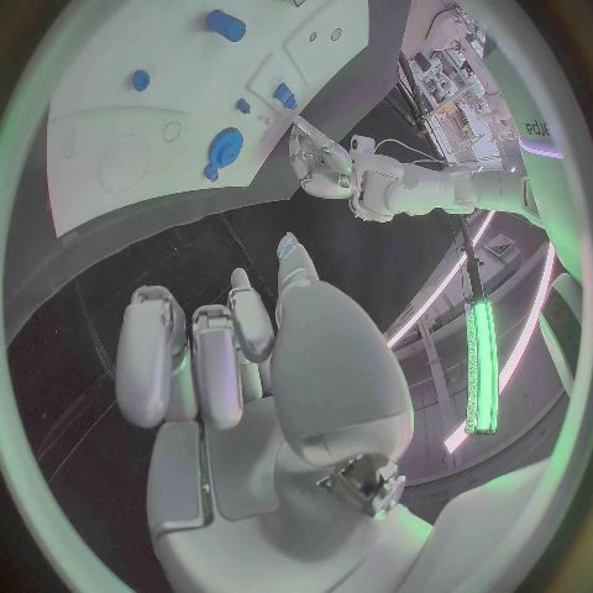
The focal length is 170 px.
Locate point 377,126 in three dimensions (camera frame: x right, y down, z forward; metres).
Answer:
(0.371, -0.583, 0.515)

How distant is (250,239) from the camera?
910 millimetres

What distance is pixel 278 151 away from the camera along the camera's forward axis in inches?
14.04

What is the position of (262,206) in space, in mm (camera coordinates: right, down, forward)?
(-151, -380, 833)

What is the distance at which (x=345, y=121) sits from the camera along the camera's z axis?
0.447 metres

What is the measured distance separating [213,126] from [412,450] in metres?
3.012

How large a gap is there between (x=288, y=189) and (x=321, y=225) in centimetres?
25.5

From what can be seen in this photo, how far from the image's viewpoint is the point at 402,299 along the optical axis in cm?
95.6

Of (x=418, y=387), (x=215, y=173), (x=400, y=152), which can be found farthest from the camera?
(x=418, y=387)

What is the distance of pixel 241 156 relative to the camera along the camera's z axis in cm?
27.6

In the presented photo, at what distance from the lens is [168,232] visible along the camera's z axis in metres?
0.626

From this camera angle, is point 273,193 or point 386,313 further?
point 386,313

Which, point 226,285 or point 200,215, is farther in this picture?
point 226,285

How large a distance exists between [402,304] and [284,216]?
34.50 inches

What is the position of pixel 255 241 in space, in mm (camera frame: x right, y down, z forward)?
(-203, -247, 913)

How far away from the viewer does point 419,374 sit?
1978 mm

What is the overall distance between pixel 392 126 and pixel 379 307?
82.7 centimetres

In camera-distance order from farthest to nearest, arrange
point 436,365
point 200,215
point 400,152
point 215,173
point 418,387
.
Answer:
point 418,387 → point 436,365 → point 400,152 → point 200,215 → point 215,173

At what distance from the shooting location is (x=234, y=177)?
0.315 m

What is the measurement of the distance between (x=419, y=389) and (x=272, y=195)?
9.064ft

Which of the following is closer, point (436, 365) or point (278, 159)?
point (278, 159)

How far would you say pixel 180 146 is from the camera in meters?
0.157

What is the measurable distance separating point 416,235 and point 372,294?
0.403m
